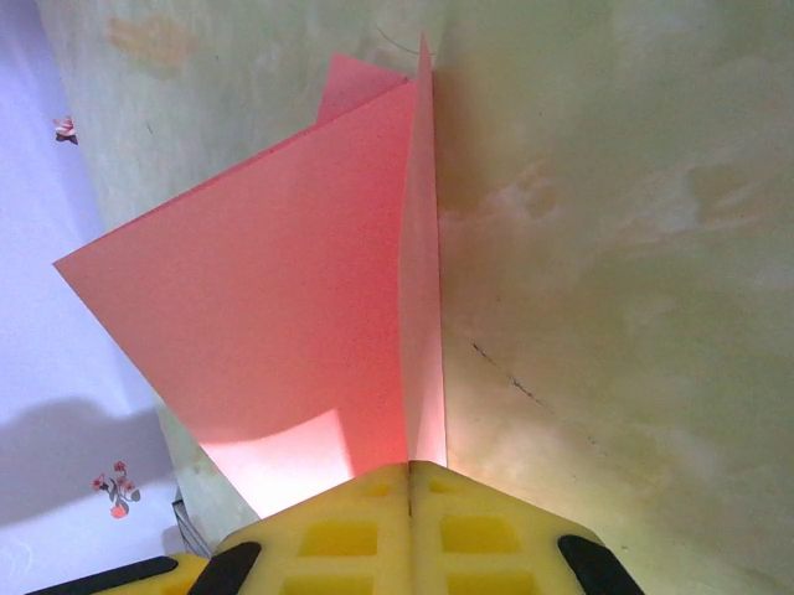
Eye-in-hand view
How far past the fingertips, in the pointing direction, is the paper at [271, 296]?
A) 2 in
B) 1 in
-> A
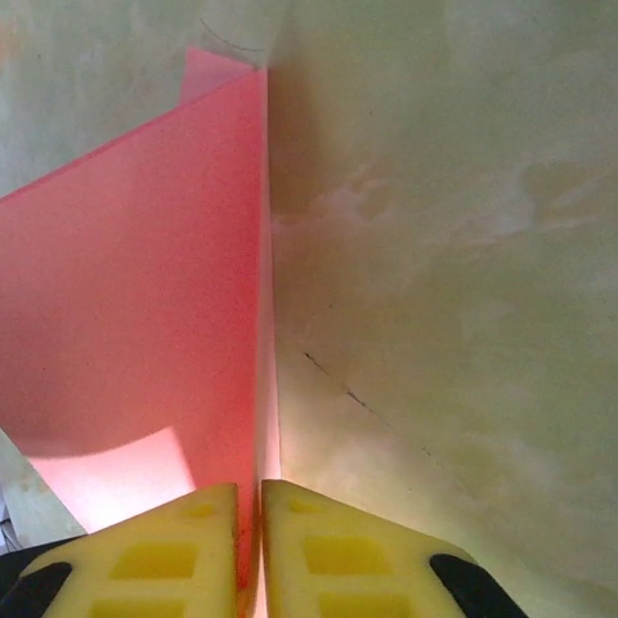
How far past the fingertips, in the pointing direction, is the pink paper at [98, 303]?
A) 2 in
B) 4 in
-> A
